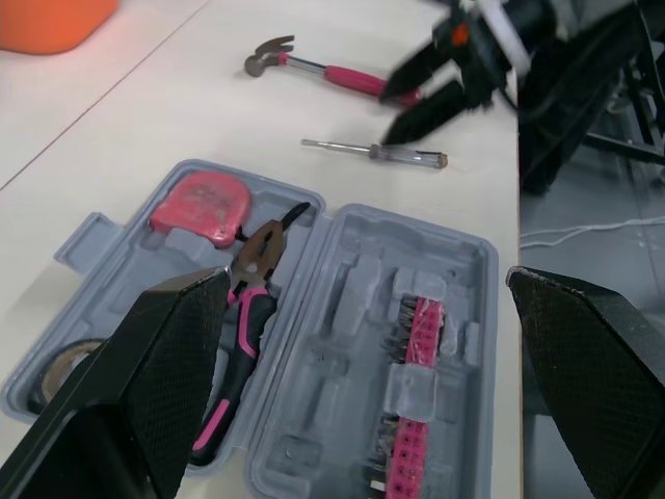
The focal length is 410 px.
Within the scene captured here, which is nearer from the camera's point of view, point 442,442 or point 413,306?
point 442,442

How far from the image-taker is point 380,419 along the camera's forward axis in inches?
8.84

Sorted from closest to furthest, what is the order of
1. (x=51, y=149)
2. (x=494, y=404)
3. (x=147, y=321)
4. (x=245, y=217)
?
(x=147, y=321)
(x=494, y=404)
(x=245, y=217)
(x=51, y=149)

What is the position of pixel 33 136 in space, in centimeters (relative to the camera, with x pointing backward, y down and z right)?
(-34.7, -9.5, -25.5)

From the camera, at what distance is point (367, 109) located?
0.41 m

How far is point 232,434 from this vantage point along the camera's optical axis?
0.683 ft

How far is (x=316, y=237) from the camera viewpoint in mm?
287

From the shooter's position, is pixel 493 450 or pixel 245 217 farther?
pixel 245 217

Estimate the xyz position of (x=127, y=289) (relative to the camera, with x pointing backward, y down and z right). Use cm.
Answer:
(-25.6, 2.6, -12.9)

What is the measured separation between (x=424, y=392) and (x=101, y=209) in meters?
0.26

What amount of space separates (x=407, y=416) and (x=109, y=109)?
0.36 meters

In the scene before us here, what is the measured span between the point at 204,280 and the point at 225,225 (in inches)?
8.00

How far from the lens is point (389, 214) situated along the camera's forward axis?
0.30 metres

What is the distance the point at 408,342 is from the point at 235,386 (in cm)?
10.4

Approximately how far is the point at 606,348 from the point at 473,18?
286mm

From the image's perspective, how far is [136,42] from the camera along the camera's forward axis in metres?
0.45

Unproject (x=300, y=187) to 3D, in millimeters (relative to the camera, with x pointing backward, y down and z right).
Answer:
(-310, -46, -24)

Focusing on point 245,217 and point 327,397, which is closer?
point 327,397

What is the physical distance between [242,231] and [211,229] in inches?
0.90

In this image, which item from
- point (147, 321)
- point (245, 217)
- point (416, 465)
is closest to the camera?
point (147, 321)

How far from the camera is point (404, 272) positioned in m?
0.28

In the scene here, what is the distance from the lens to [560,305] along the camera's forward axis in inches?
3.18

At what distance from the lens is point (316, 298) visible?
0.26m
